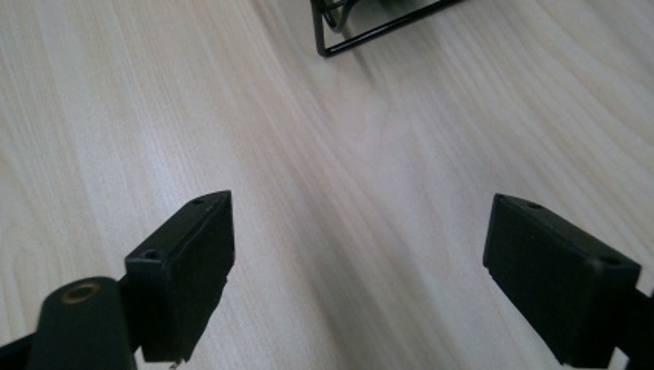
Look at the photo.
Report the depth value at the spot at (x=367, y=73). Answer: It's about 169 mm away.
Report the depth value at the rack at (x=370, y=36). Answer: It's about 172 mm away.
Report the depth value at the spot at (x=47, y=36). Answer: It's about 182 mm away.
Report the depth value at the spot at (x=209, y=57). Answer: It's about 175 mm away.
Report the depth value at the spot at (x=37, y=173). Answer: It's about 163 mm away.
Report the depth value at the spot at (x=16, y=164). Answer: It's about 165 mm away.
